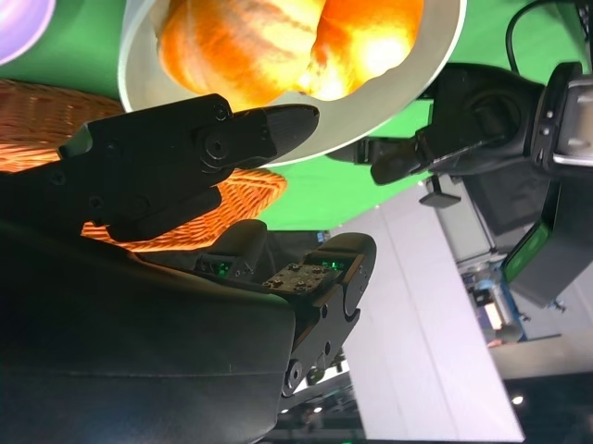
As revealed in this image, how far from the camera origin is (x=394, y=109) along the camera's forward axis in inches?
10.84

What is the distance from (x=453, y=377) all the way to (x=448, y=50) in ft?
7.531

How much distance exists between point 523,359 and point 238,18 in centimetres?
455.2

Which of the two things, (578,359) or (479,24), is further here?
(578,359)

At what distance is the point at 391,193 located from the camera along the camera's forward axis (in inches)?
30.11

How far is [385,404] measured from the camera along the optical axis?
8.009 feet

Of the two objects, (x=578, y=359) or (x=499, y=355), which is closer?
(x=578, y=359)

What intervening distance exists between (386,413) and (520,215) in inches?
74.10

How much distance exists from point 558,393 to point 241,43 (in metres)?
4.557

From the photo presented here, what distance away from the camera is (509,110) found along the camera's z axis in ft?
0.795

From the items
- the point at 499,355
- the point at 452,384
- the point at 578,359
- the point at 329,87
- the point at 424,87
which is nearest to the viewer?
the point at 329,87

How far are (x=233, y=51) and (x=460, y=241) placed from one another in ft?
7.731

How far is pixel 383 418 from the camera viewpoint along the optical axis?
2450 mm

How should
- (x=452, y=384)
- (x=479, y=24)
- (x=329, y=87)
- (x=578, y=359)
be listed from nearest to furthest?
(x=329, y=87), (x=479, y=24), (x=452, y=384), (x=578, y=359)

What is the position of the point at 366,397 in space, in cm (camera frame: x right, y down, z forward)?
(46.2, 126.5, 256.2)

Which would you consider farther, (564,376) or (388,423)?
(564,376)

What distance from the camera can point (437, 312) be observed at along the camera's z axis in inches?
86.54

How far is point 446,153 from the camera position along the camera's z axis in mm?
252

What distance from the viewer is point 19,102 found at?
0.844 ft

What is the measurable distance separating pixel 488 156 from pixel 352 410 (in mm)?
5390

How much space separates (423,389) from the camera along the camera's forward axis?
223.7 centimetres

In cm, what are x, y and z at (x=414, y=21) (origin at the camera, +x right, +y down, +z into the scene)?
(6.3, -11.1, 19.8)

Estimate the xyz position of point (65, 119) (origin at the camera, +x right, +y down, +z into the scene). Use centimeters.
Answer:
(-17.7, -7.6, 26.7)
